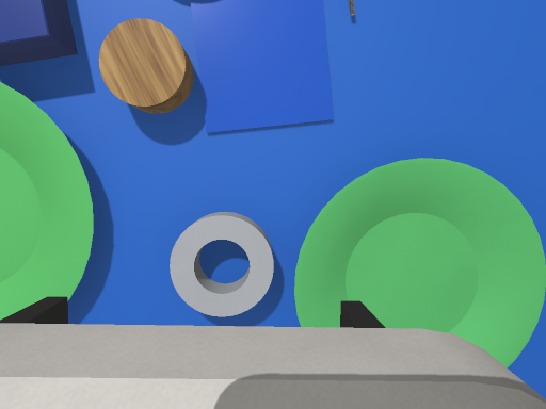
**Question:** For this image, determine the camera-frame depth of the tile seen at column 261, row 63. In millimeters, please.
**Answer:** roughly 213 mm

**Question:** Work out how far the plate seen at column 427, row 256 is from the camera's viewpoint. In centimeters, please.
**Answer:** roughly 22.6 cm

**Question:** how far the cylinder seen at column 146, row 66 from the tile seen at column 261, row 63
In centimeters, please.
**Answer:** roughly 6.5 cm

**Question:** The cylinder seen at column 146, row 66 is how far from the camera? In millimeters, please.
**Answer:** roughly 190 mm

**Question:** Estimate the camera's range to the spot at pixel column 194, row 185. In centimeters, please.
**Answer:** roughly 22.1 cm

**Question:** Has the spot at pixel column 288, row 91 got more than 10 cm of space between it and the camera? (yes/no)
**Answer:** yes

